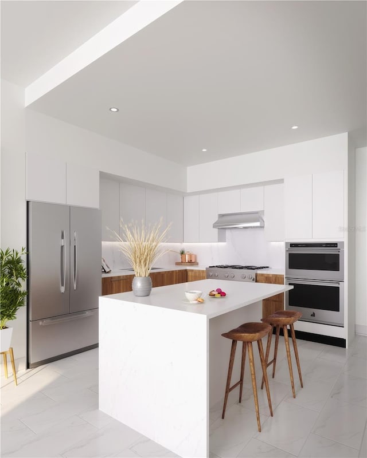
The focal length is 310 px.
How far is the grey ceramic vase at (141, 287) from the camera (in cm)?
244.7
